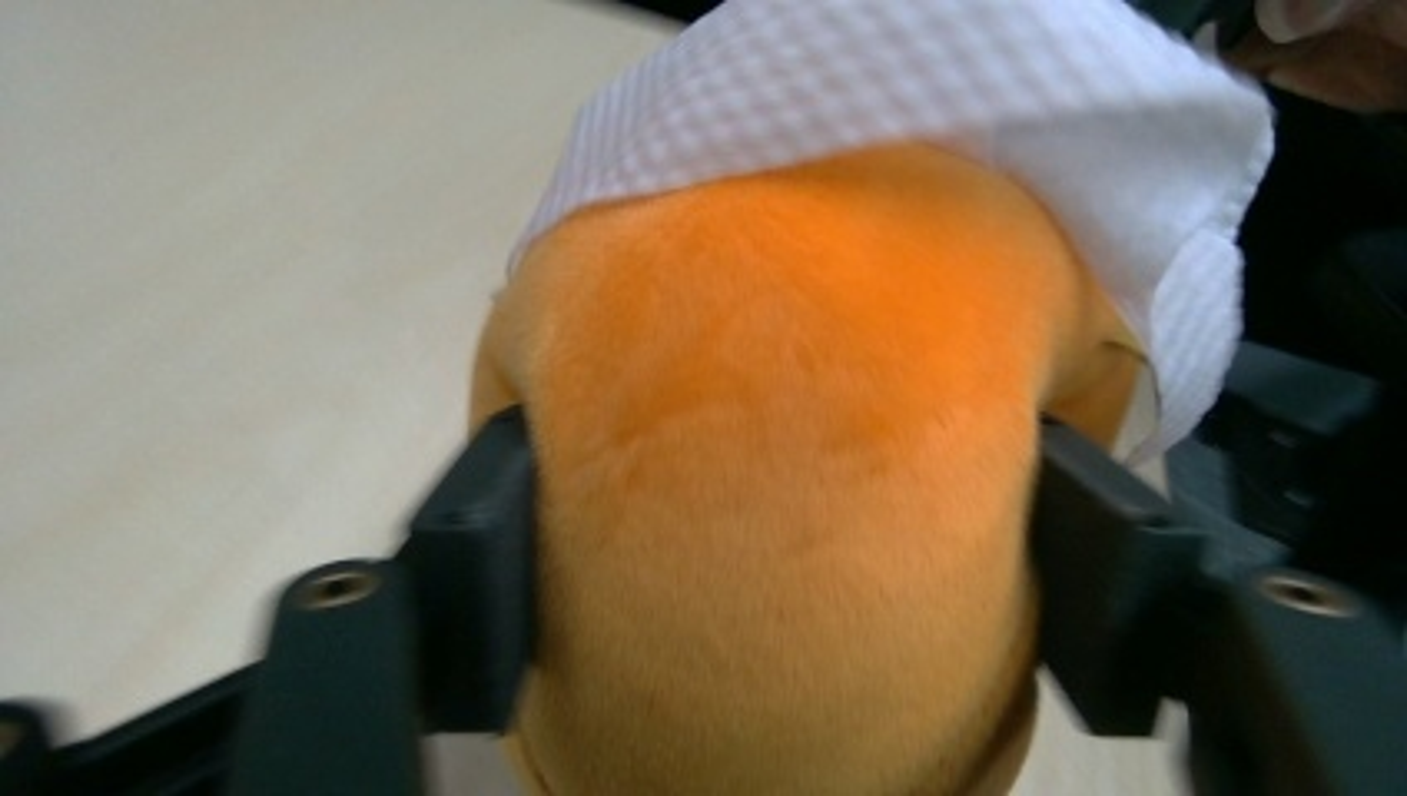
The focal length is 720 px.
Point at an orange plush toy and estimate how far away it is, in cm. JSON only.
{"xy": [798, 323], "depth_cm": 7.5}
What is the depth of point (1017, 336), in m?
0.080
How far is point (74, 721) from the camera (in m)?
0.135
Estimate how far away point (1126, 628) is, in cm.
7.0
